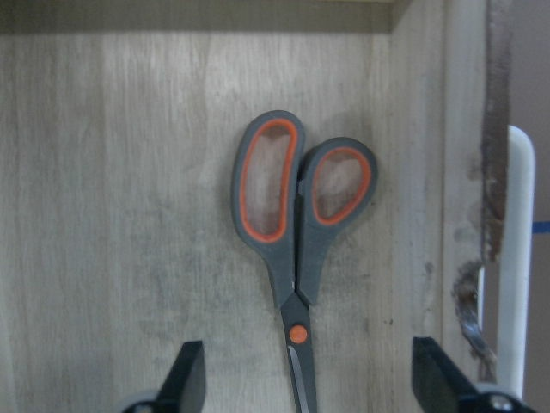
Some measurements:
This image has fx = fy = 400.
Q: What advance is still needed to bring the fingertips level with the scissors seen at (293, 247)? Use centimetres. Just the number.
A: 5.6
